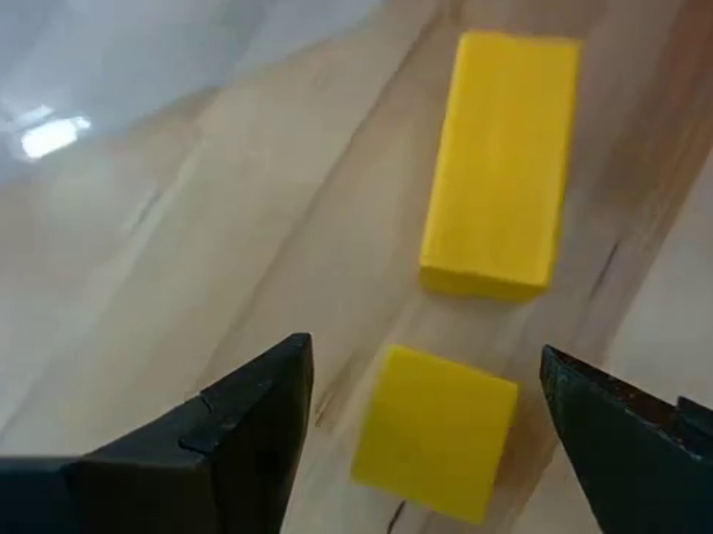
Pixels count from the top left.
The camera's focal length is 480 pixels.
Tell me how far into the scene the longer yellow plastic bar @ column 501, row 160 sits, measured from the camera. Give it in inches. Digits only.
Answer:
4.4
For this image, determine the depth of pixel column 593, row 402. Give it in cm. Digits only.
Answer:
8.2
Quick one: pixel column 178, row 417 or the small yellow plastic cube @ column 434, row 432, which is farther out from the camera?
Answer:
small yellow plastic cube @ column 434, row 432
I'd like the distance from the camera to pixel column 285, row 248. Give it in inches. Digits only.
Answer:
5.6
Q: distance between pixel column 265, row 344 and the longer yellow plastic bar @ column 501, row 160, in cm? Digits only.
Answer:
8.1
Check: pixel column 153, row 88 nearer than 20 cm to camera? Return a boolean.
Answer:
true
